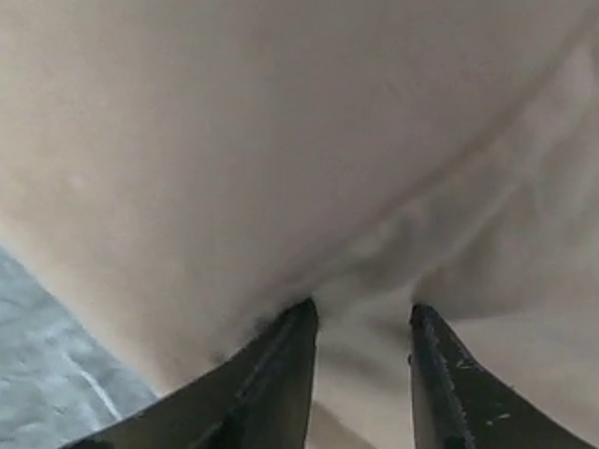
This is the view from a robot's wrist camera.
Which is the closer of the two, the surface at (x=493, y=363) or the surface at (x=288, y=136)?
The surface at (x=288, y=136)

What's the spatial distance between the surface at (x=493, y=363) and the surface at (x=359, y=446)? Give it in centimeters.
4.3 cm

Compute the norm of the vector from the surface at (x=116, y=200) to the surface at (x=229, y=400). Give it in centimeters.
5.9 cm

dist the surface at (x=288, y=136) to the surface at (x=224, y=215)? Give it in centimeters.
2.1 cm

